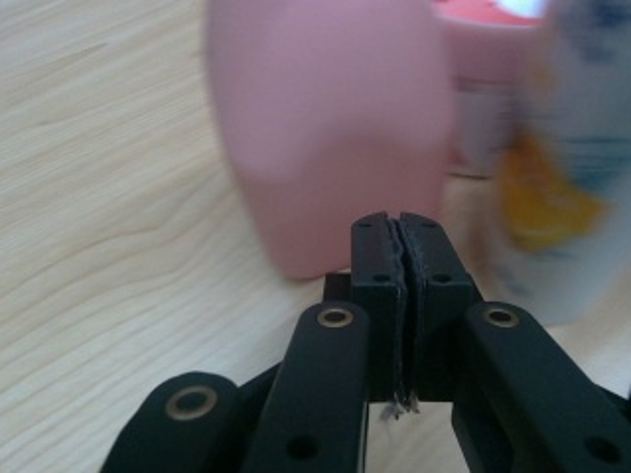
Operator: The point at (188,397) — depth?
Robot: 6 centimeters.
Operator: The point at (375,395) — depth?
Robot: 8 centimeters.
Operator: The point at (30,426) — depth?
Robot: 15 centimeters.
